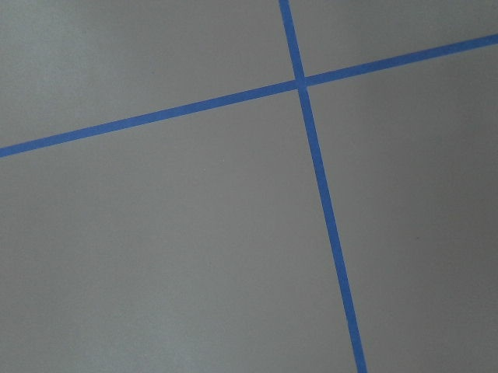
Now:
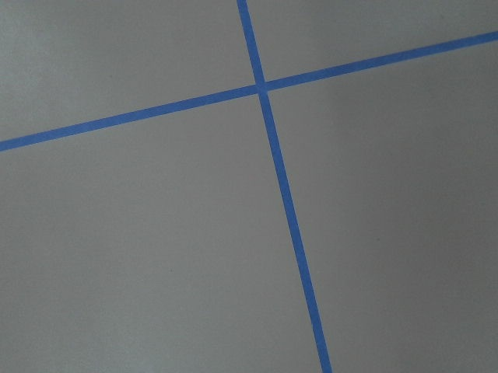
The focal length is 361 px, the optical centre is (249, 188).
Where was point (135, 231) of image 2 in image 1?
[176, 224]
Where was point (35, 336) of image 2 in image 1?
[81, 320]
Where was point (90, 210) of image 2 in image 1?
[133, 203]
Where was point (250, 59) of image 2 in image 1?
[290, 54]
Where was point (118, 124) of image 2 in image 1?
[160, 120]
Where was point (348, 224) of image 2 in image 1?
[386, 222]
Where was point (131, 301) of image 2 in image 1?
[171, 291]
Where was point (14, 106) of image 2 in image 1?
[62, 102]
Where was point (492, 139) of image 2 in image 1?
out of view
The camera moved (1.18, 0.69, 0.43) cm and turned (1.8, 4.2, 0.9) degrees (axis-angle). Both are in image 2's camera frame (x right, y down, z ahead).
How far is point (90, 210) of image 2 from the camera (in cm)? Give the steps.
Match in image 1: (133, 203)
Lens distortion: small
Corrected for the turn = (133, 203) rotated by (-1.8, -4.2, -0.9) degrees = (103, 217)
Disparity in x = 103 − 90 = 13 px
Pixels from centre = 103 − 249 = -146 px
Depth = (focal length × move right − pixels from centre × move ahead) / disparity = (361 × 1.18 − (-146) × 0.43) / 13 = (425.98 − (-62.78)) / 13 = 488.76 / 13 = 37.6 cm
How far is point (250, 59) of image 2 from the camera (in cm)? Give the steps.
Match in image 1: (290, 54)
Lens distortion: small
Corrected for the turn = (290, 54) rotated by (-1.8, -4.2, -0.9) degrees = (261, 67)
Disparity in x = 261 − 250 = 11 px
Pixels from centre = 261 − 249 = 12 px
Depth = (focal length × move right − pixels from centre × move ahead) / disparity = (361 × 1.18 − 12 × 0.43) / 11 = (425.98 − 5.16) / 11 = 420.82 / 11 = 38.3 cm
